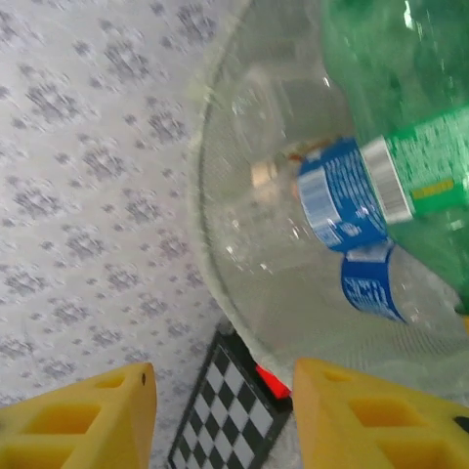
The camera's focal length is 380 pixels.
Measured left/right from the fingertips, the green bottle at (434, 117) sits 0.075 m right.
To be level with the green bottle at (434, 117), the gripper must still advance 0.069 m.
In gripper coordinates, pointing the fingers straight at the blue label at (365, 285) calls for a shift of 0.087 m right and 0.054 m down.
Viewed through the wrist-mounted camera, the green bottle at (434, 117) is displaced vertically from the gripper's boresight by 0.052 m up.
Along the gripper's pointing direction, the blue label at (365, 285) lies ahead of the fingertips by 0.125 m.
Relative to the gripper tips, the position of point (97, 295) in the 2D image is higher.
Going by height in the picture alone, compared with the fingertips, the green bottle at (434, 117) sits higher.
